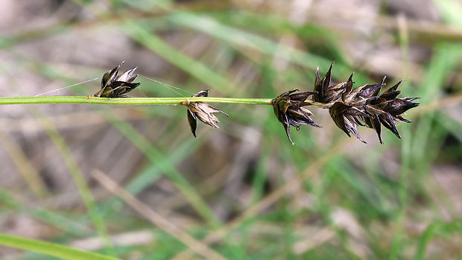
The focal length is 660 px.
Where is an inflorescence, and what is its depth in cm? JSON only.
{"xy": [294, 104], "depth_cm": 9.8}
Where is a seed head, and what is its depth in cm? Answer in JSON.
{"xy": [293, 110], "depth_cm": 9.8}
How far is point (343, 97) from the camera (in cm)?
10.2
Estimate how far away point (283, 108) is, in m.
0.097
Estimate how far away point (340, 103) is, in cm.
10.0
